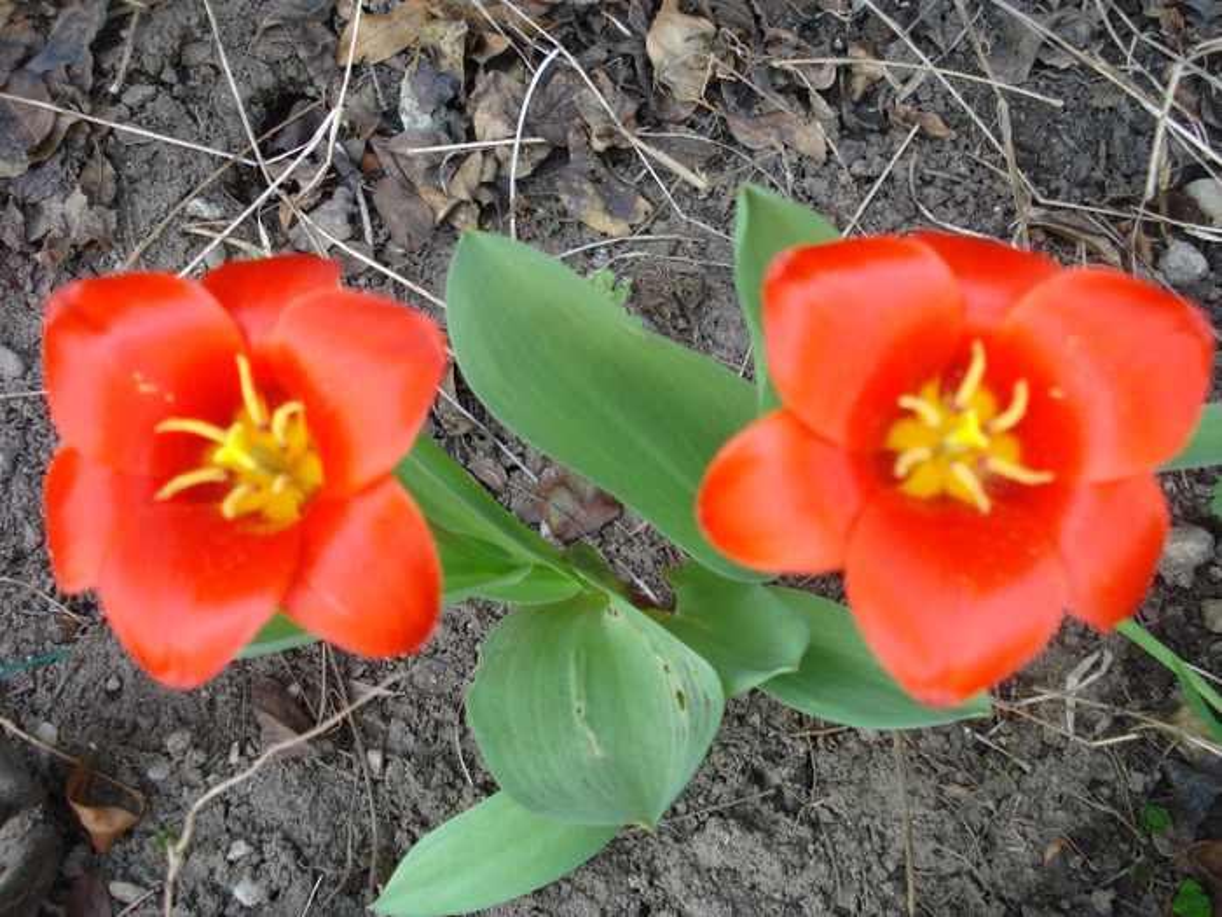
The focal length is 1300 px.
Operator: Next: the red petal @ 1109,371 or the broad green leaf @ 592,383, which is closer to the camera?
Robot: the red petal
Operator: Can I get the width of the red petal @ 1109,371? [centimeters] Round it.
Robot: 3 cm
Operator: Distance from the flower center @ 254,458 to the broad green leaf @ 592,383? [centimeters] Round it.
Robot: 6 cm
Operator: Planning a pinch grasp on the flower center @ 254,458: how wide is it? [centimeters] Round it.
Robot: 3 cm
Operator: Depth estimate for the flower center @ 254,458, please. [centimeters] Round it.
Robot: 22 cm
